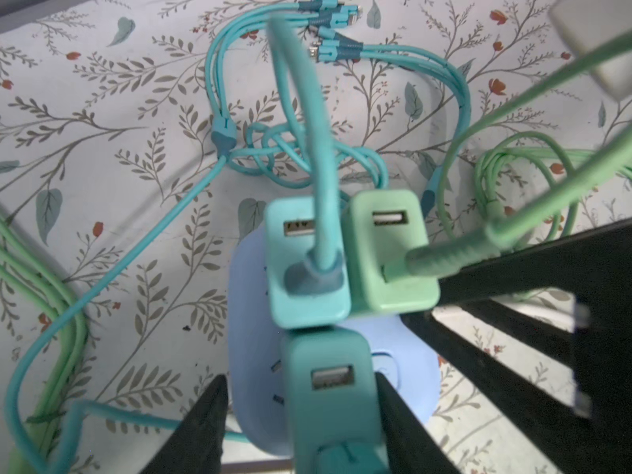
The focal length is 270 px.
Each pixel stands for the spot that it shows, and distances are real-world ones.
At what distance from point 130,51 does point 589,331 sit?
273mm

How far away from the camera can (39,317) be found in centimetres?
13.2

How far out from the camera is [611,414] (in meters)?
0.068

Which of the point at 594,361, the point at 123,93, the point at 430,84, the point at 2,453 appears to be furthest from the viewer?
the point at 430,84

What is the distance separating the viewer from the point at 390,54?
212 millimetres

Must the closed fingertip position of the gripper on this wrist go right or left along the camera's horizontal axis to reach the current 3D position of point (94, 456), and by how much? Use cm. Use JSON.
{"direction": "left", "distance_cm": 10.0}

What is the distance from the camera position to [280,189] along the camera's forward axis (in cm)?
17.4

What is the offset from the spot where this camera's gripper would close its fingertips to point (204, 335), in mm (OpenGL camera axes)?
(-54, 0, -49)

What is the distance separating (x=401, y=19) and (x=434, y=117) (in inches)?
3.63

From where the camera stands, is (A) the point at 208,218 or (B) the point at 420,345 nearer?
(B) the point at 420,345

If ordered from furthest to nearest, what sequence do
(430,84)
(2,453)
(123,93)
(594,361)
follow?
(430,84)
(123,93)
(2,453)
(594,361)

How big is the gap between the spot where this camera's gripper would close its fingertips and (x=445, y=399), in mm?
107

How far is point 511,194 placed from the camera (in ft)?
0.655

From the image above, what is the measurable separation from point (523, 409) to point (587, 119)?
254 mm

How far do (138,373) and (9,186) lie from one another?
13.2cm

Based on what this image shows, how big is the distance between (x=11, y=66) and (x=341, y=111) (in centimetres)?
22.8

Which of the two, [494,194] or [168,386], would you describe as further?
[494,194]

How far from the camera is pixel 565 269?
0.239 ft

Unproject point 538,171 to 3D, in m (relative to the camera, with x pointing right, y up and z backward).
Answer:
(0.163, 0.045, -0.209)

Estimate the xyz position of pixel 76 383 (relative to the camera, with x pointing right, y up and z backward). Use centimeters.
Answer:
(-12.3, -7.0, -12.8)

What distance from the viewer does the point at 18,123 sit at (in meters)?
0.156

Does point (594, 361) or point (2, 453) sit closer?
point (594, 361)

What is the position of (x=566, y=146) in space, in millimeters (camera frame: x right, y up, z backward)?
(191, 65, -219)

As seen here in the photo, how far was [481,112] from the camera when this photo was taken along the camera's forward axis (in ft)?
0.708

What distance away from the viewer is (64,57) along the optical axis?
0.173 meters

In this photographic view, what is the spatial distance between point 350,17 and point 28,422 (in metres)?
0.313

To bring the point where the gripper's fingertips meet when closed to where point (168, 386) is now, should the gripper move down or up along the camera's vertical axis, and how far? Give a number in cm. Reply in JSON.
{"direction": "down", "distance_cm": 2.3}
